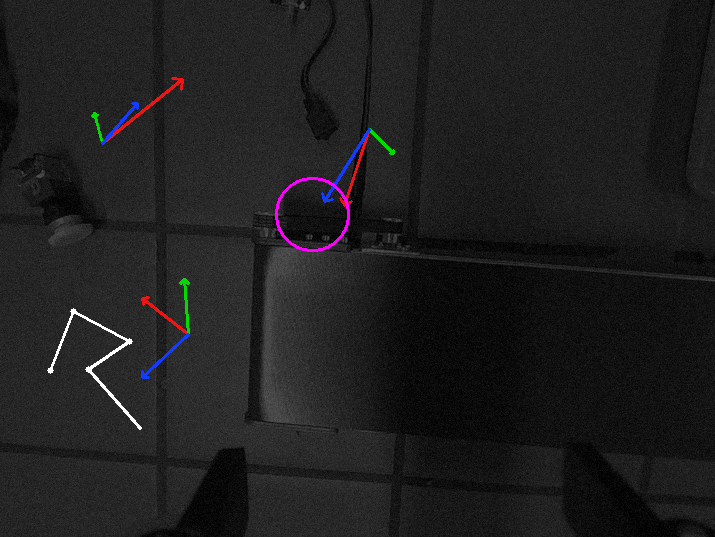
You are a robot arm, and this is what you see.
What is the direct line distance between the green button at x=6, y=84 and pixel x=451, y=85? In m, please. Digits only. 0.404
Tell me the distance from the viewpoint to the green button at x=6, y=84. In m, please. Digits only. 0.470
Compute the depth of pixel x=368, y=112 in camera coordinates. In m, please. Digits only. 0.463
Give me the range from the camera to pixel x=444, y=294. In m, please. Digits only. 0.414
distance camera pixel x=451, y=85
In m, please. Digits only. 0.458
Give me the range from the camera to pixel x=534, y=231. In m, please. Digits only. 0.473
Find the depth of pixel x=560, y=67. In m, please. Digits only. 0.450
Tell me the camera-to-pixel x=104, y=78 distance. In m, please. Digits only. 0.475
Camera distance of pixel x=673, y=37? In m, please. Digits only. 0.441
